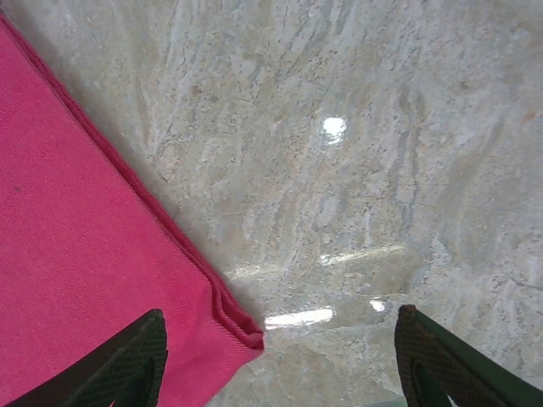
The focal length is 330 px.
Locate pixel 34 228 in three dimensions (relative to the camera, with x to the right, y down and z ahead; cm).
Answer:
(-16.5, 1.6, 22.6)

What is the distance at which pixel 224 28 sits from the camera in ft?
0.735

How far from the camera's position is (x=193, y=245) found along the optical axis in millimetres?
237

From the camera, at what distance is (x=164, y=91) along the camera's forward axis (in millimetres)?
228

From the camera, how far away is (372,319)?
242 millimetres

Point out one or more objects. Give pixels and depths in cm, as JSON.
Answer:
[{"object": "pants", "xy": [76, 255], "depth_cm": 22.8}]

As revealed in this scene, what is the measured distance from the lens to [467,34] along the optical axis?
0.735 ft

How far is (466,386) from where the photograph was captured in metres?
0.061

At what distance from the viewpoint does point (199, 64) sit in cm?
22.6

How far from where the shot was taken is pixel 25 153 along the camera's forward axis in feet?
0.721

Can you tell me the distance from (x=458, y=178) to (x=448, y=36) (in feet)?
0.319

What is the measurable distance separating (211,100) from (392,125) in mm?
126

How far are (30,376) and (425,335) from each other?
28.0 cm

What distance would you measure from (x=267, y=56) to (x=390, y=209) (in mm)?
136

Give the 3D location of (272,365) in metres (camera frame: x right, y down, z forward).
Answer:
(-0.002, 0.119, 0.246)
